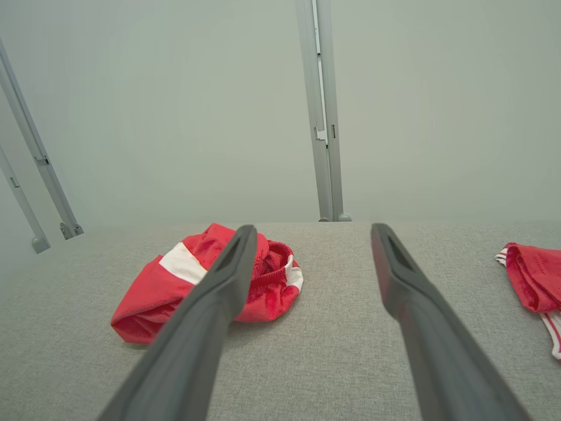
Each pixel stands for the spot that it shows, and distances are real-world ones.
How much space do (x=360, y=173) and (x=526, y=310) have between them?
1.851 feet

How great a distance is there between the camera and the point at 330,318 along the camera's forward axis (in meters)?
0.302

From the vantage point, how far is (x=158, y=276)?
0.303 meters

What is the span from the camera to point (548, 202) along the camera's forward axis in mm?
667

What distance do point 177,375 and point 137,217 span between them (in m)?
1.142

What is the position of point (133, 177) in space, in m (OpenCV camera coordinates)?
(-0.500, -0.113, 1.022)

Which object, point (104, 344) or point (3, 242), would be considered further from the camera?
point (3, 242)

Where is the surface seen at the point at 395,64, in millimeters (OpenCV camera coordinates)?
(273, -348, 662)

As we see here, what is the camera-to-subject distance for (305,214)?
882 millimetres

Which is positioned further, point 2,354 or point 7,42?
point 7,42

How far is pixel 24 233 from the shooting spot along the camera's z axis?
1045 millimetres

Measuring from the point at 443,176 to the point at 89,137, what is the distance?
1.117m

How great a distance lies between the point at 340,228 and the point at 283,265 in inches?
7.44

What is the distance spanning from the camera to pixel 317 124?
2.528ft

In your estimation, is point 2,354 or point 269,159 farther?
point 269,159

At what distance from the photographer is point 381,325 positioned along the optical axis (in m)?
0.282

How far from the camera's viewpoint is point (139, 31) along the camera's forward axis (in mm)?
811

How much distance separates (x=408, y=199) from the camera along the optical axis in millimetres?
779

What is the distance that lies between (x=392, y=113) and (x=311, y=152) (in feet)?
0.765

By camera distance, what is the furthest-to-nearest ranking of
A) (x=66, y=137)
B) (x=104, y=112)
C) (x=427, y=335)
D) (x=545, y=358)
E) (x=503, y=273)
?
1. (x=66, y=137)
2. (x=104, y=112)
3. (x=503, y=273)
4. (x=545, y=358)
5. (x=427, y=335)

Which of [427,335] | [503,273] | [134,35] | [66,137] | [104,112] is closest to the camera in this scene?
[427,335]

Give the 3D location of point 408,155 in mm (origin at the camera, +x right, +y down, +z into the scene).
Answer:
(335, -145, 733)

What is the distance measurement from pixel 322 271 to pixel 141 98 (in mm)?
813
